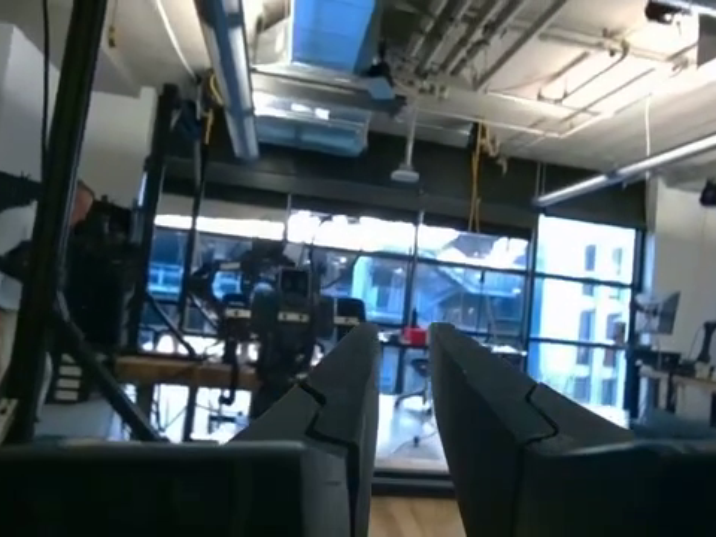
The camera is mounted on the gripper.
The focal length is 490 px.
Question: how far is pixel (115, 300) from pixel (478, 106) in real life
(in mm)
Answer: Estimated: 3033 millimeters.

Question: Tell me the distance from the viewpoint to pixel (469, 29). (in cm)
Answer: I'd say 297.9 centimeters.

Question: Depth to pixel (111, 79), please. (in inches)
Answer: 142.6 inches.

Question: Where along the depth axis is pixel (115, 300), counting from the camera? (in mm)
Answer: About 2112 millimeters.

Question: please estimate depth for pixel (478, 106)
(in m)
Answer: It's about 3.872 meters away.

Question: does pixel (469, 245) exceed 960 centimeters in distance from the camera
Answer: no

